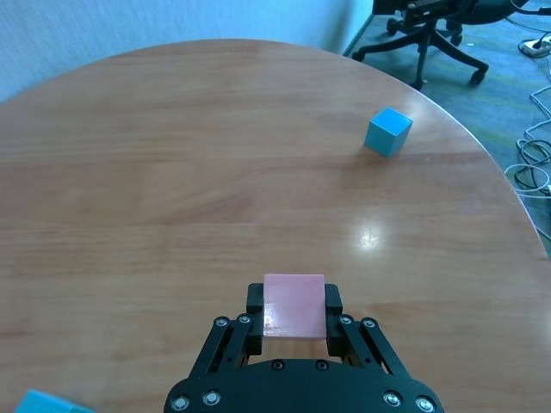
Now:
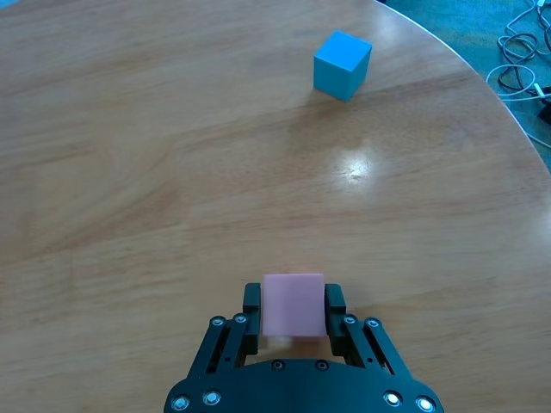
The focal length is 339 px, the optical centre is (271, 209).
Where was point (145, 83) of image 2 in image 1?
[236, 119]
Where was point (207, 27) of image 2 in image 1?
[288, 88]
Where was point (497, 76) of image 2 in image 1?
[514, 172]
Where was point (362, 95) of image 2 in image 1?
[400, 155]
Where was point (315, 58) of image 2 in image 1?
[370, 123]
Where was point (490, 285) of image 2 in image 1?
[484, 304]
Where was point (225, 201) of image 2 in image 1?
[289, 212]
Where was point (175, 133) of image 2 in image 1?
[255, 158]
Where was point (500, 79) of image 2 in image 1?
[517, 176]
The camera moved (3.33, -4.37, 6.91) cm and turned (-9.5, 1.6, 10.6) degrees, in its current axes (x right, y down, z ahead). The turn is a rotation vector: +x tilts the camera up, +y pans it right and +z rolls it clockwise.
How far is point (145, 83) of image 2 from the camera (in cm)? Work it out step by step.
Same point in image 1: (236, 119)
Lens distortion: small
Corrected for the turn = (236, 119) rotated by (9.5, -1.6, -10.6) degrees = (202, 65)
Shift in x = 202 − 145 = 57 px
Pixels from centre = 202 − 271 = -69 px
Depth = (focal length × move right − pixels from centre × move ahead) ÷ shift = (339 × 3.33 − (-69) × 6.91) ÷ 57 = (1128.87 − (-476.79)) ÷ 57 = 1605.66 ÷ 57 = 28.2 cm
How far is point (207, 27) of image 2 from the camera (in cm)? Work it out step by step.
Same point in image 1: (288, 88)
Lens distortion: small
Corrected for the turn = (288, 88) rotated by (9.5, -1.6, -10.6) degrees = (250, 20)
Shift in x = 250 − 207 = 43 px
Pixels from centre = 250 − 271 = -21 px
Depth = (focal length × move right − pixels from centre × move ahead) ÷ shift = (339 × 3.33 − (-21) × 6.91) ÷ 43 = (1128.87 − (-145.11)) ÷ 43 = 1273.98 ÷ 43 = 29.6 cm
